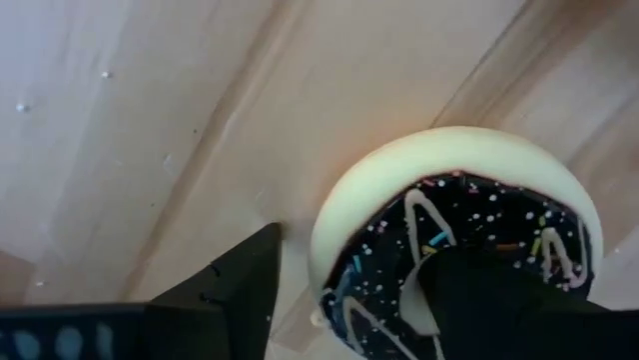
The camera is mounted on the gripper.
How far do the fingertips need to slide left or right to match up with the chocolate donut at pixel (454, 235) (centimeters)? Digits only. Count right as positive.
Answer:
2.4
